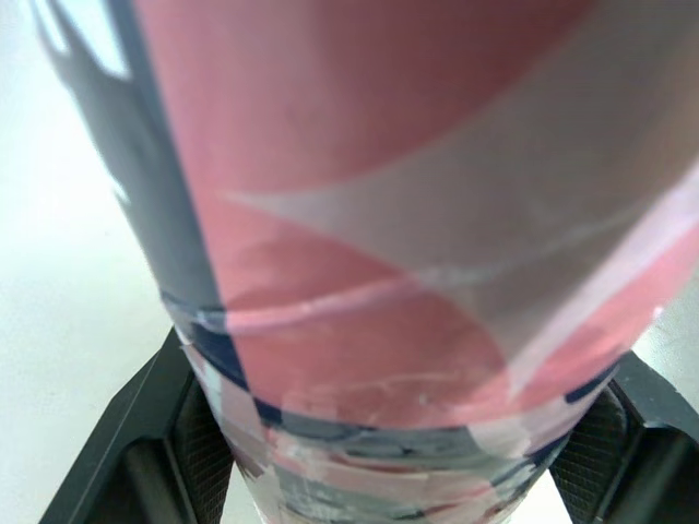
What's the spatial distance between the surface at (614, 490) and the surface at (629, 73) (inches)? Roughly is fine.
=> 2
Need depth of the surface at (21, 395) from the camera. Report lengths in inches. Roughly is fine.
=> 5
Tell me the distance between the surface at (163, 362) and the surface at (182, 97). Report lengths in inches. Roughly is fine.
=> 2
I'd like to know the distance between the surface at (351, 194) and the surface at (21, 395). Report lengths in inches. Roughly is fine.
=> 5
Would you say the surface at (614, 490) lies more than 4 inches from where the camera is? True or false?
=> false
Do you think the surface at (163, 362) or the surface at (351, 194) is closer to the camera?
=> surface at (351, 194)
